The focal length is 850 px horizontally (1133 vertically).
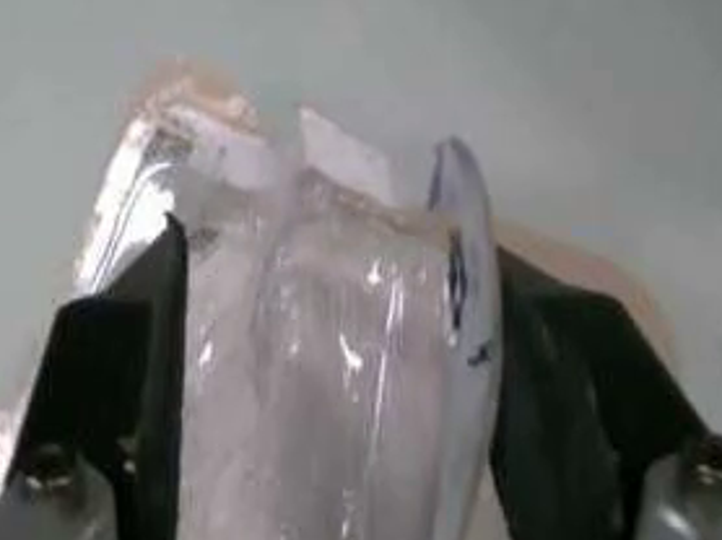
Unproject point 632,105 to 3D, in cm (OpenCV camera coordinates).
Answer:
(4.8, -2.2, 15.9)

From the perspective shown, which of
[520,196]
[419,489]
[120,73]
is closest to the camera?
[419,489]

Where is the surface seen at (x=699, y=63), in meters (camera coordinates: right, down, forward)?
(0.059, -0.027, 0.158)

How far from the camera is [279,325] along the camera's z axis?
0.460 feet

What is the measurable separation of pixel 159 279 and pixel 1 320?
98mm

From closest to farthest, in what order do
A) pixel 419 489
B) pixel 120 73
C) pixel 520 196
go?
pixel 419 489 < pixel 520 196 < pixel 120 73

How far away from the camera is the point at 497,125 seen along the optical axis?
16.7cm

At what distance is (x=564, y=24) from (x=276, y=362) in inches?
3.19

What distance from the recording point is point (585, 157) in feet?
0.51

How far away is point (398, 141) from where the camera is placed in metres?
0.17

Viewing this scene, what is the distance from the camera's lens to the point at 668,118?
0.506 feet

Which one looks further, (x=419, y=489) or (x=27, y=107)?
(x=27, y=107)

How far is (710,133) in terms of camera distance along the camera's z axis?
150 mm

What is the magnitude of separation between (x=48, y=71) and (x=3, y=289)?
0.07m

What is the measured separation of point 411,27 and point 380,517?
9.5 cm

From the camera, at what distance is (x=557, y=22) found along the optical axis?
0.18 metres

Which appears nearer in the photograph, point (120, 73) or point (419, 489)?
point (419, 489)

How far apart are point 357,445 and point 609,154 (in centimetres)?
6.1

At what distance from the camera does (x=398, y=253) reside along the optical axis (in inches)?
5.49

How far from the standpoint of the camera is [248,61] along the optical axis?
8.26 inches

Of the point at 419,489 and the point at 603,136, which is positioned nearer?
the point at 419,489

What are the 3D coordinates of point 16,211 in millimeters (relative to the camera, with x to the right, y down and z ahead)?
(-92, -12, 214)

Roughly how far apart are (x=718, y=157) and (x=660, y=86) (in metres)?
0.02
